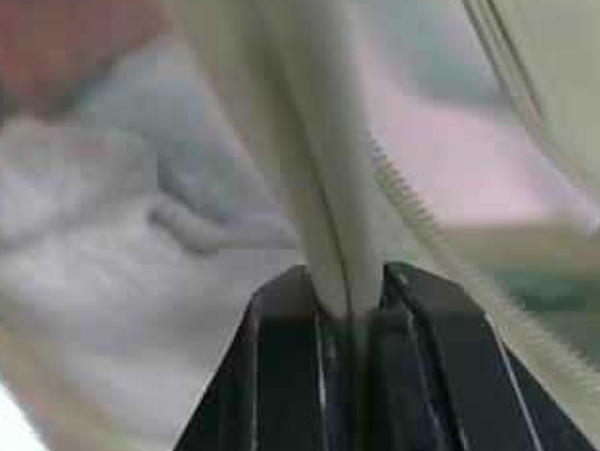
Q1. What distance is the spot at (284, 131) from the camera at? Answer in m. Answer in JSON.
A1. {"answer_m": 0.077}

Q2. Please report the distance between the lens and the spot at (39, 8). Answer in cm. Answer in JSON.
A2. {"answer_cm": 15.0}

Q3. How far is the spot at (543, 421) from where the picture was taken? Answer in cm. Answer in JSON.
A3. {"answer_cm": 6.7}

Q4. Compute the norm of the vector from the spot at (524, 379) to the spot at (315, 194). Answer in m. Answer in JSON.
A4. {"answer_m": 0.027}

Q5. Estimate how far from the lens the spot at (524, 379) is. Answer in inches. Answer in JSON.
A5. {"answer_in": 2.8}

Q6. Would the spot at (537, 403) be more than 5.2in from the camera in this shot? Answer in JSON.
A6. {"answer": false}

